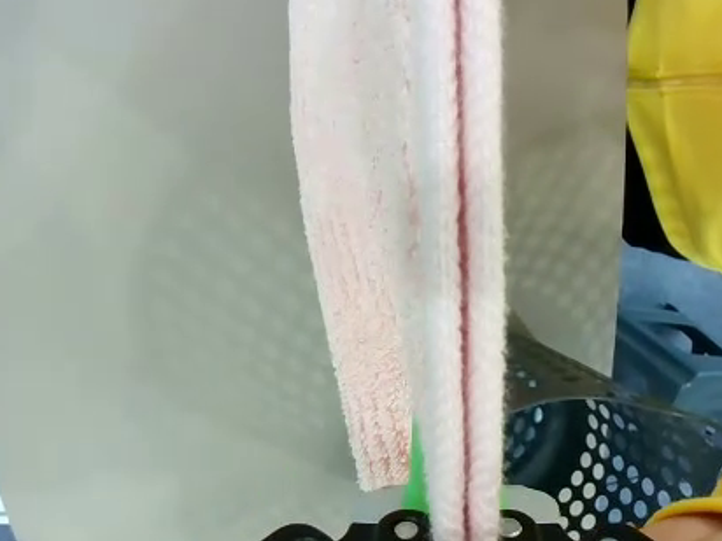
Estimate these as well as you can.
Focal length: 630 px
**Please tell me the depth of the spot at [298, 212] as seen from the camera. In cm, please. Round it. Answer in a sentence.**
The image puts the spot at [298, 212] at a depth of 49 cm.

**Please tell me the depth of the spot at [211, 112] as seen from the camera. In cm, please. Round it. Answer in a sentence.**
The image puts the spot at [211, 112] at a depth of 47 cm.

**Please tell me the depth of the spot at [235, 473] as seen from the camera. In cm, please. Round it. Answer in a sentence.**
The image puts the spot at [235, 473] at a depth of 54 cm.

